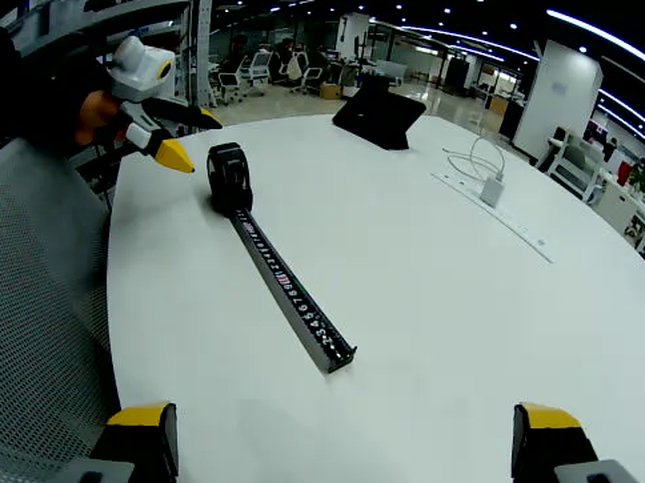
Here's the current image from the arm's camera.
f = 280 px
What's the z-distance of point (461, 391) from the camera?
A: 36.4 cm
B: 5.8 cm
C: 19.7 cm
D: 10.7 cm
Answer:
C
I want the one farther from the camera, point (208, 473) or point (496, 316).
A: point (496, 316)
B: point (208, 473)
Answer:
A
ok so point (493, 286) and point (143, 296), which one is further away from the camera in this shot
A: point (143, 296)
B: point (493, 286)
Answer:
B
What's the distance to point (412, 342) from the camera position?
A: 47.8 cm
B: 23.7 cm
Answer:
B
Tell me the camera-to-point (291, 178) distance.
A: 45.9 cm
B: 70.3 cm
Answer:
A
